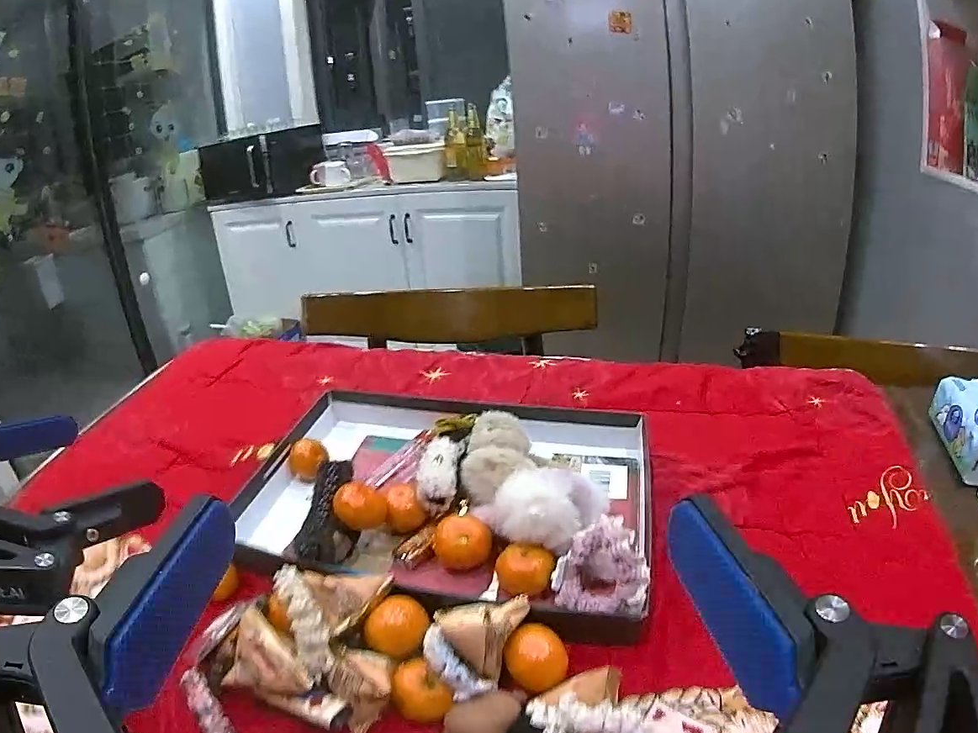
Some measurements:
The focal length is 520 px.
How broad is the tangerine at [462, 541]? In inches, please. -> 1.6 inches
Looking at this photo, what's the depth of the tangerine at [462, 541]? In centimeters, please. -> 33.2 centimeters
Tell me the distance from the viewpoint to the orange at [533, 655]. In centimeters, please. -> 24.9 centimeters
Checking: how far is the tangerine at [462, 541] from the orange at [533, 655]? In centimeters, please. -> 10.0 centimeters
